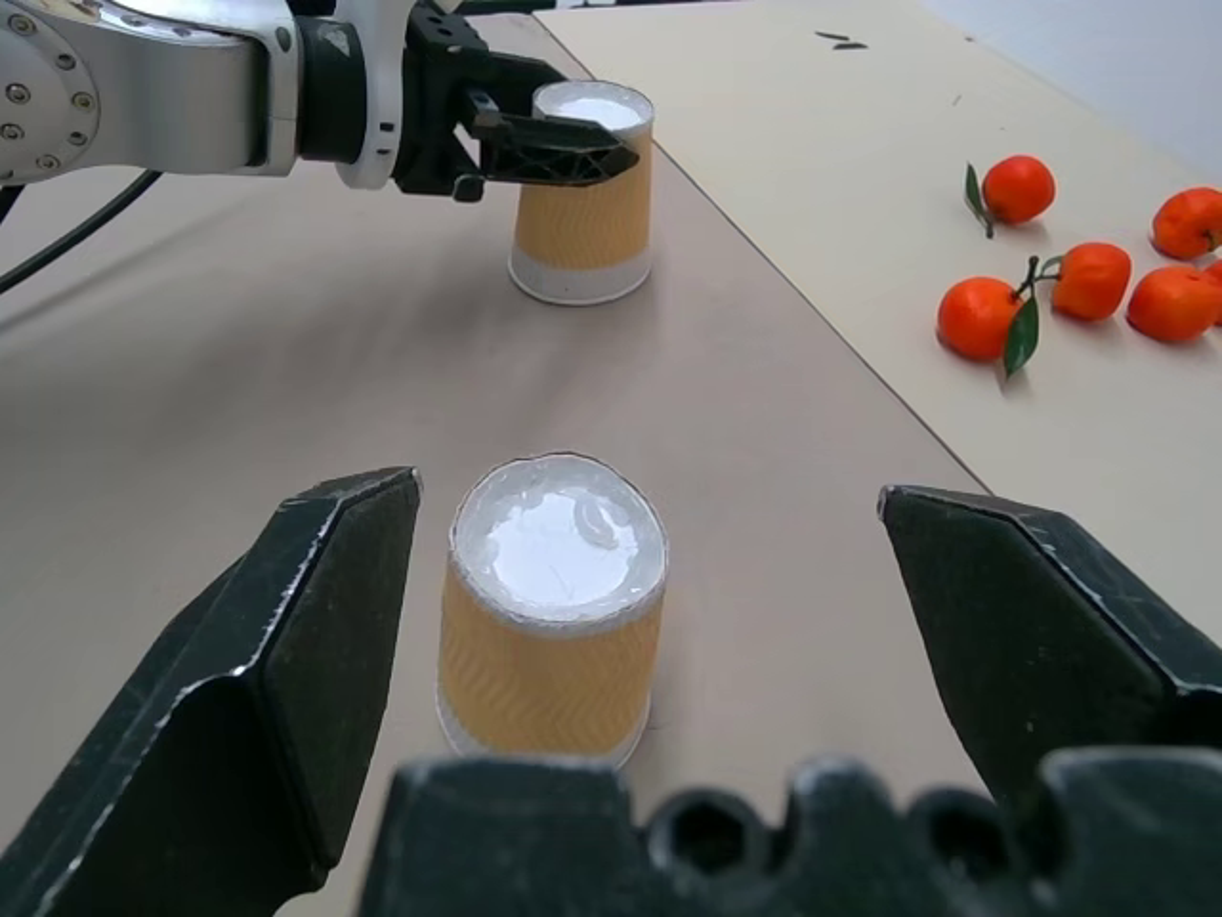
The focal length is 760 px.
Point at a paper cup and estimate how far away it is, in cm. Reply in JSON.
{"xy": [579, 237], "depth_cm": 35.6}
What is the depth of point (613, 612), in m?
0.174
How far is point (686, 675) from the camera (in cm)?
24.8
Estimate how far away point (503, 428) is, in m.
0.316
